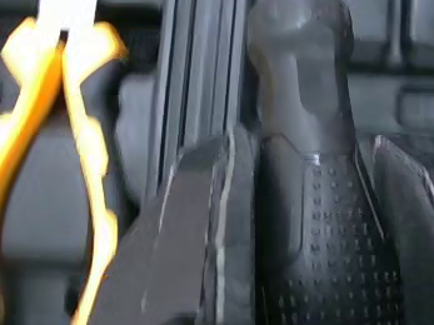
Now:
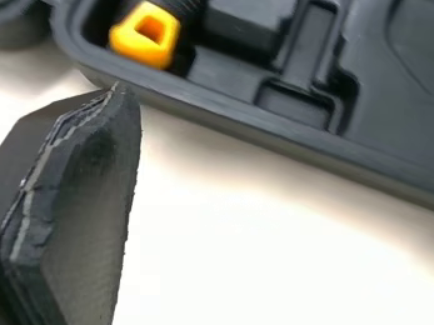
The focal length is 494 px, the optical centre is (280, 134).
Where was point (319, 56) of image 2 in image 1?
out of view
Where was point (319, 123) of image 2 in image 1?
out of view
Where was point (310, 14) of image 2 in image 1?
out of view
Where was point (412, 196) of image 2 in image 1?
out of view
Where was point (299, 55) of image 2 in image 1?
out of view
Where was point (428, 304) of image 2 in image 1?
out of view
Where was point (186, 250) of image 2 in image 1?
out of view
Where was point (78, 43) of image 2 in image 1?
out of view
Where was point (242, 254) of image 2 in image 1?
out of view
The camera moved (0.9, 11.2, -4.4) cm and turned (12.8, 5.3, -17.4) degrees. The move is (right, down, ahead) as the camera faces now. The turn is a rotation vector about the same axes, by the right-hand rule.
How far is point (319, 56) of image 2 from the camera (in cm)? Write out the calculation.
Same point in image 1: out of view, so can't triangulate
Estimated depth: about 16.7 cm
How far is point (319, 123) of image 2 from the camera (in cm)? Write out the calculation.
Same point in image 1: out of view, so can't triangulate
Estimated depth: about 16.3 cm
